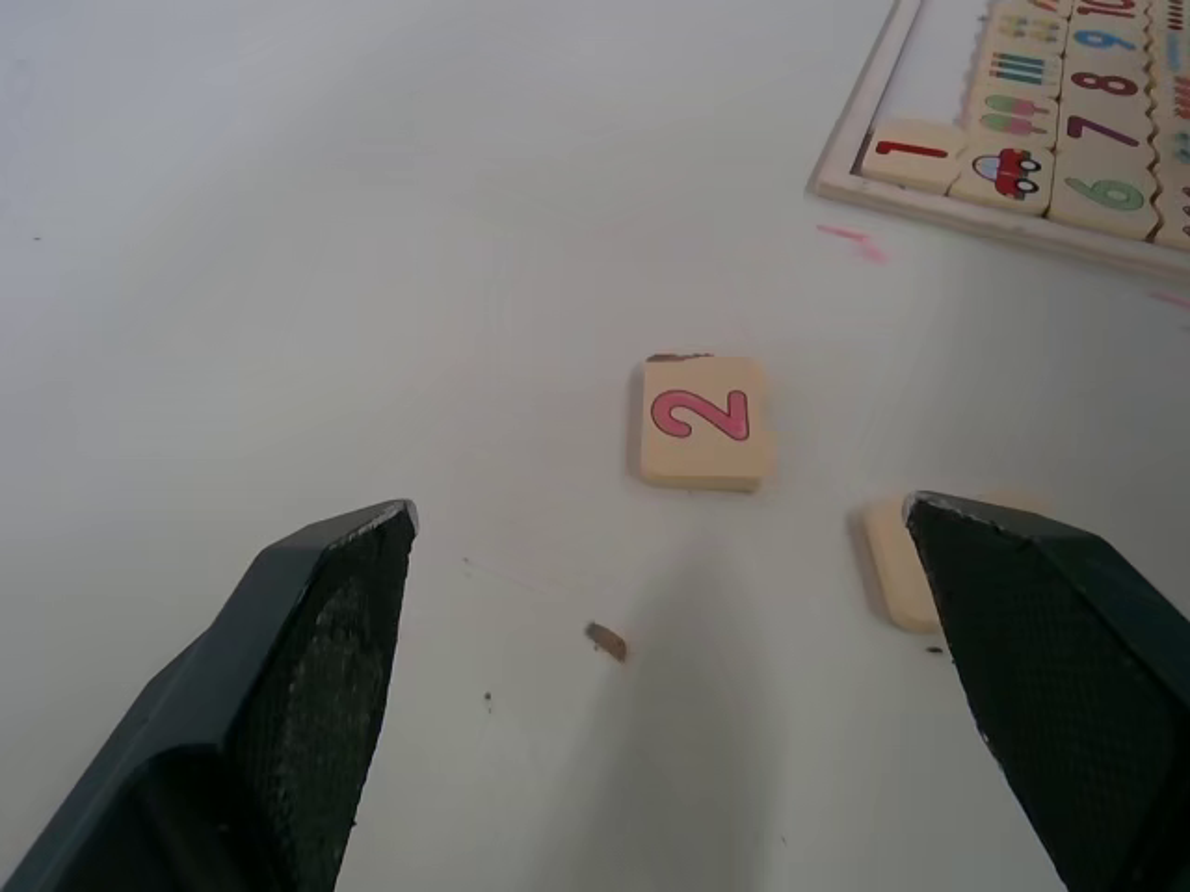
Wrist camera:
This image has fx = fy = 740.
dist the puzzle board near 1055,149 to the tile near 703,432: 16.7 centimeters
the tile near 703,432 est. width: 2.6 centimeters
estimated depth of the tile near 703,432: 15.7 centimeters
lens-to-puzzle board near 1055,149 distance: 22.8 centimeters
